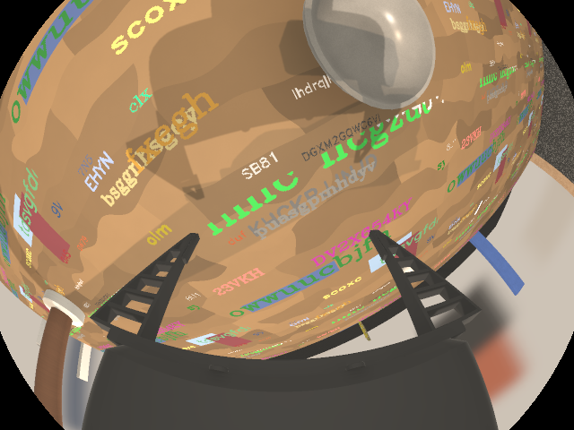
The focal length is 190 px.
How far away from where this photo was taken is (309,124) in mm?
108

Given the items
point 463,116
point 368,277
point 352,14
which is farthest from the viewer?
point 368,277

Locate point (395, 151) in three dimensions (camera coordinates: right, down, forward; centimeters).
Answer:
(8.9, -5.2, 13.6)

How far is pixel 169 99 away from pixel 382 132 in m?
0.142

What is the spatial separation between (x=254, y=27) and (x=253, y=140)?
2.68 inches

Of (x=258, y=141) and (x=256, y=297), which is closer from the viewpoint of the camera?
(x=258, y=141)

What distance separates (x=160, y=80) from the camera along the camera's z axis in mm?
69

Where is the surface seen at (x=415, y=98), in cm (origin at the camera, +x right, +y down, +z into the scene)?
(7.6, -6.9, 8.2)

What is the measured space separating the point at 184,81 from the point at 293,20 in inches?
2.70

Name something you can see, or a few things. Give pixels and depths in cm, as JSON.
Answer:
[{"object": "bowl", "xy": [372, 47], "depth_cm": 7.9}]

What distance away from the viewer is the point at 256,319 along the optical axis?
0.245m

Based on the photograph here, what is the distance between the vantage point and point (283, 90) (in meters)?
0.093

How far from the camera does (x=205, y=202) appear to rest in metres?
0.122

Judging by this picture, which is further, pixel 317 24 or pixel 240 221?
pixel 240 221

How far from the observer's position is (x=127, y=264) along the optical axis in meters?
0.133

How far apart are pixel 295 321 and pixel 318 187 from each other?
24.2 cm

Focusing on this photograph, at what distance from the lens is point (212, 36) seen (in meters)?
0.063

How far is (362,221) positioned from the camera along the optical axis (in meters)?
0.175
